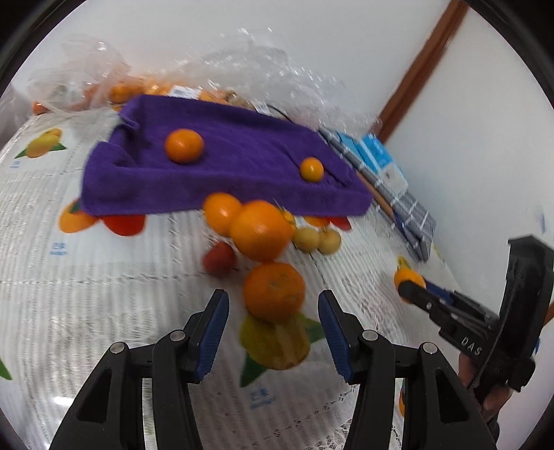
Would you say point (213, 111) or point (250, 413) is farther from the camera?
point (213, 111)

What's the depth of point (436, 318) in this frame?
5.2 inches

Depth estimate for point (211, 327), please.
3.1 inches

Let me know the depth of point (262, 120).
13.0 inches

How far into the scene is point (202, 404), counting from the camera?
3.4 inches

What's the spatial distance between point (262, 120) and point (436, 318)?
14.7 inches

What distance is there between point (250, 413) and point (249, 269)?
4.1 inches

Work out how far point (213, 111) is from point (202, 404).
14.0 inches

